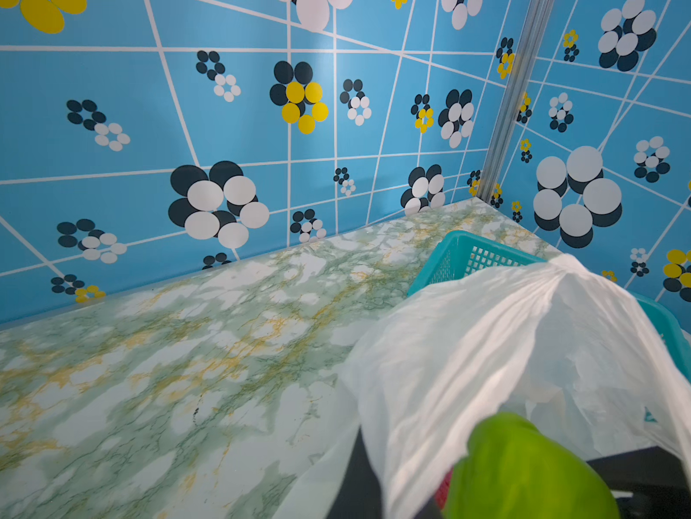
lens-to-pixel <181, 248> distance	0.583 meters
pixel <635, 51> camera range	0.467 meters
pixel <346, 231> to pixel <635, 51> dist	0.678 meters
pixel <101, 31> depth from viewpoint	0.389 meters
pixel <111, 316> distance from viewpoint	0.514 meters
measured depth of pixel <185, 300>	0.537 meters
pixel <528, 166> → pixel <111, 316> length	0.938 meters
